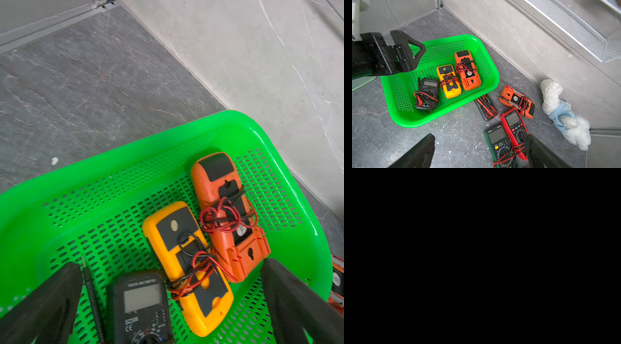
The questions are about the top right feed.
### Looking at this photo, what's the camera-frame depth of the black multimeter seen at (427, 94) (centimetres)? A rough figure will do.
33 centimetres.

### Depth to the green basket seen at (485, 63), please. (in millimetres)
427 millimetres.

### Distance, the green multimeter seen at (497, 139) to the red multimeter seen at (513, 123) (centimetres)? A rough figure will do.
9 centimetres.

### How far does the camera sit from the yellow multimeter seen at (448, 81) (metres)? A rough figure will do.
0.38 metres.

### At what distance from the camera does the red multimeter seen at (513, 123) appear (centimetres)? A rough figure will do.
39 centimetres.

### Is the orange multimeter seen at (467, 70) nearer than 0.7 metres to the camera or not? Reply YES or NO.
YES.

